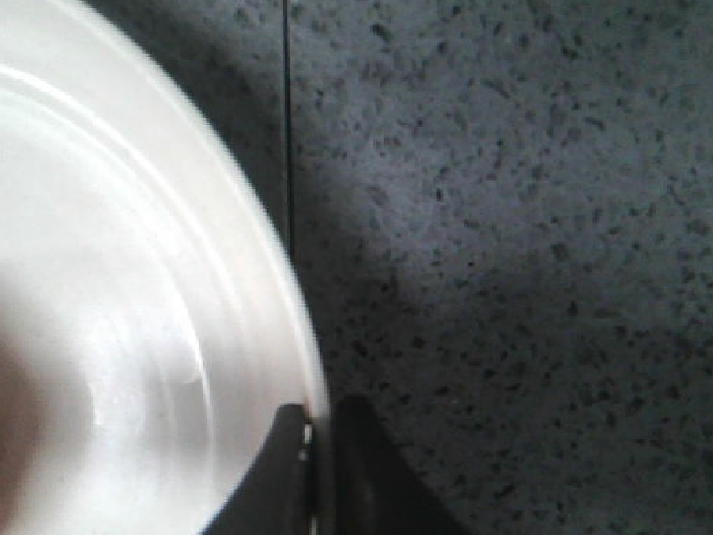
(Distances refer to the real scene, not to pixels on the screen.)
The direct distance between pixel [398, 7] and pixel [63, 208] works out to 7.9 centimeters.
The direct distance between pixel [606, 13] and pixel [508, 66] works out to 2.0 centimeters.
The direct distance between pixel [288, 502] and pixel [197, 250] works out to 6.6 centimeters.
Measured from the camera, pixel [508, 66] is 13.8 centimeters away.
The nearer to the camera, of pixel [288, 502] and pixel [398, 7], is pixel [288, 502].
